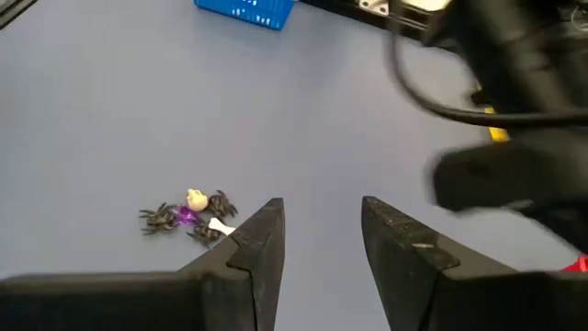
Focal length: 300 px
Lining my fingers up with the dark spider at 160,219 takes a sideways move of 12.3 centimeters left.
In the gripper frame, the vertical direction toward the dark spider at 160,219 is down.
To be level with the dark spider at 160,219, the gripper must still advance 12.3 centimeters.
